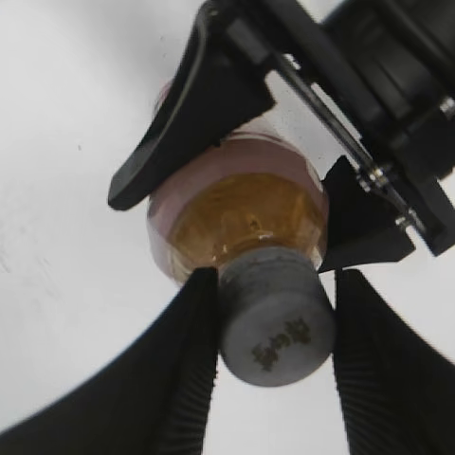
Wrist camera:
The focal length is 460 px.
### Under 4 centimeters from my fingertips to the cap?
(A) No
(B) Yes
(B)

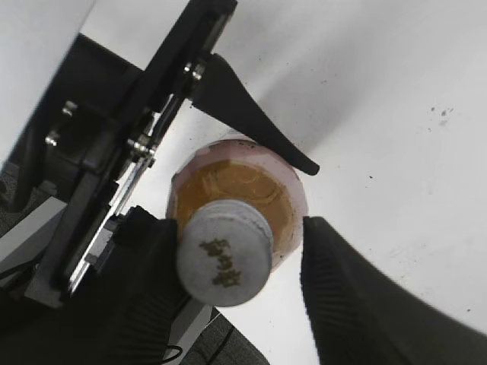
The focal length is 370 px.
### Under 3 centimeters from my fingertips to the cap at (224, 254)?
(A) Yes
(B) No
(A)

